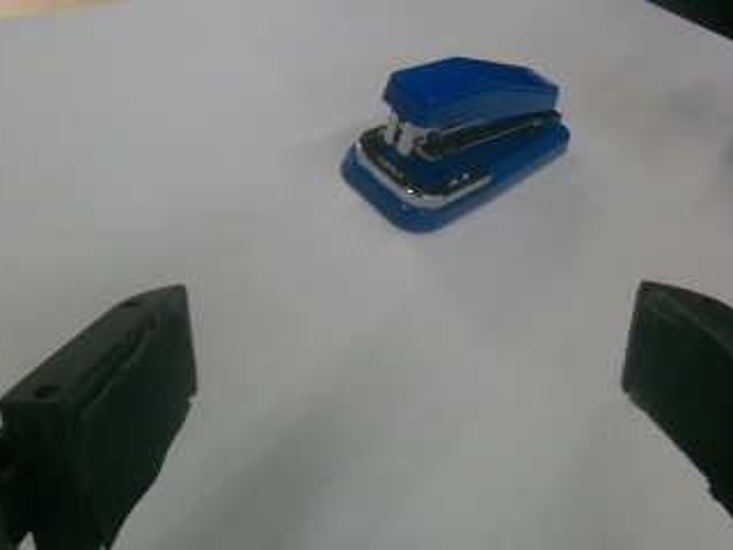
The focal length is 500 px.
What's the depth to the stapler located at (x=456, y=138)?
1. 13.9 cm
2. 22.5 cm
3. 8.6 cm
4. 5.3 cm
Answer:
2.
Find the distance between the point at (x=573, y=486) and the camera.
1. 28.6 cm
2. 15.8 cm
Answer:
2.
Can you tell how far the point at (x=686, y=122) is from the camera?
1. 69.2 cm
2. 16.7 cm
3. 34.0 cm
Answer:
3.
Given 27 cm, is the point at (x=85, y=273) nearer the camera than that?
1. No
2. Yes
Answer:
2.
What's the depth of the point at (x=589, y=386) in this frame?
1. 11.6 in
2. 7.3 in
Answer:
2.
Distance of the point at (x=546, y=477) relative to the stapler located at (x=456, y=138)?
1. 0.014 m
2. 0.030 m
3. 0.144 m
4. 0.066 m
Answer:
3.
